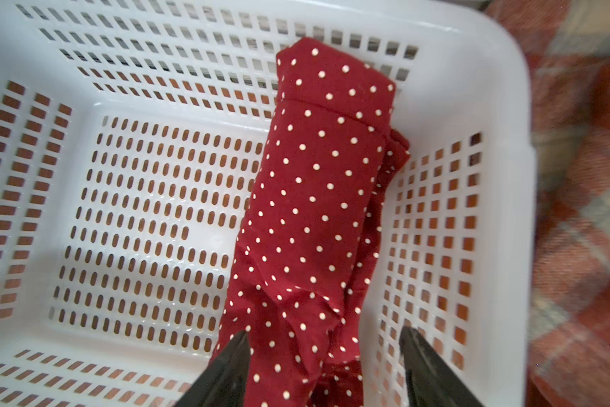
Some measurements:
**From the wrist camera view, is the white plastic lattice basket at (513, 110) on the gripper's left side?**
no

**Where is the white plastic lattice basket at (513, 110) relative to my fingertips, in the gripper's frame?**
right: 8.2 cm / up: 7.8 cm / forward: 5.5 cm

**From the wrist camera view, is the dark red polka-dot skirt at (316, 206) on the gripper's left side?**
yes

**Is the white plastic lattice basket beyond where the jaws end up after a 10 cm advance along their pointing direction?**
no

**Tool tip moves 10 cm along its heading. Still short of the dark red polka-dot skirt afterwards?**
no

